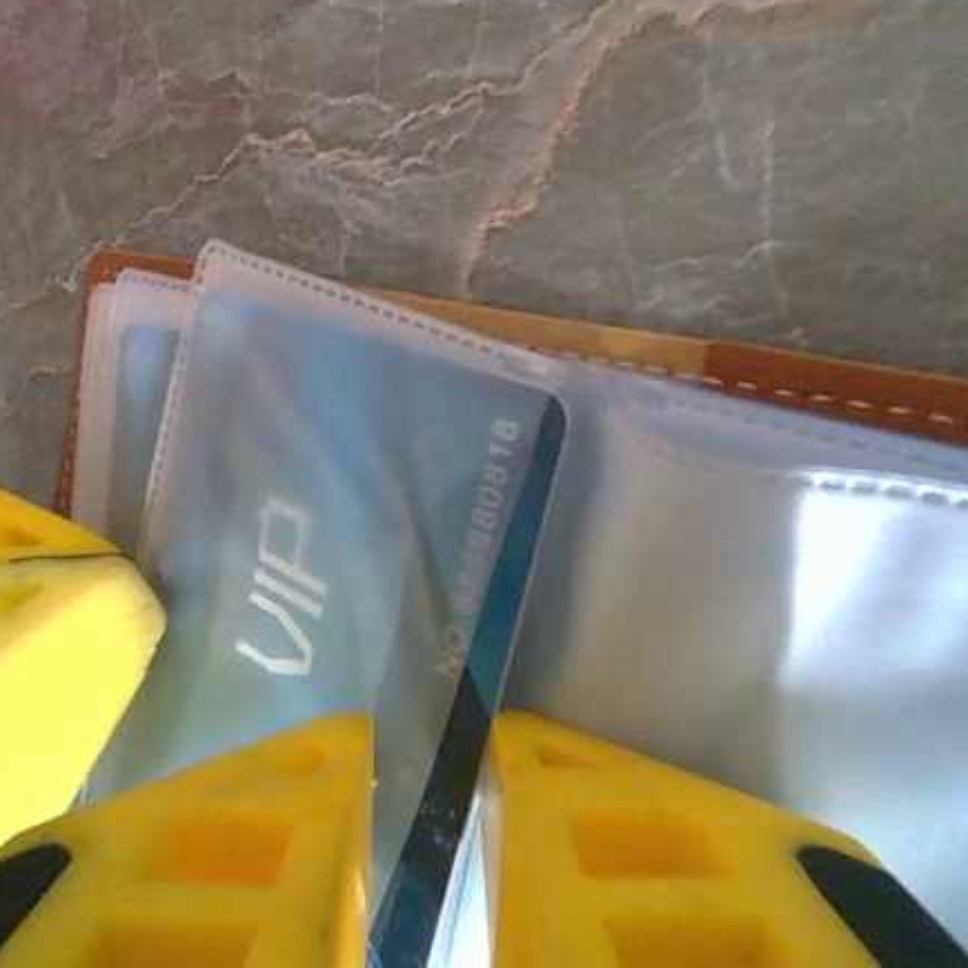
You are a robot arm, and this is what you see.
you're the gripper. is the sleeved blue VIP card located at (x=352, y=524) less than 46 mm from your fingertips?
yes
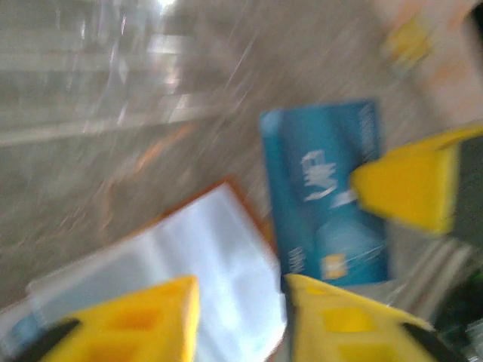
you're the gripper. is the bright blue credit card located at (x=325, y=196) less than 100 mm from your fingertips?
yes
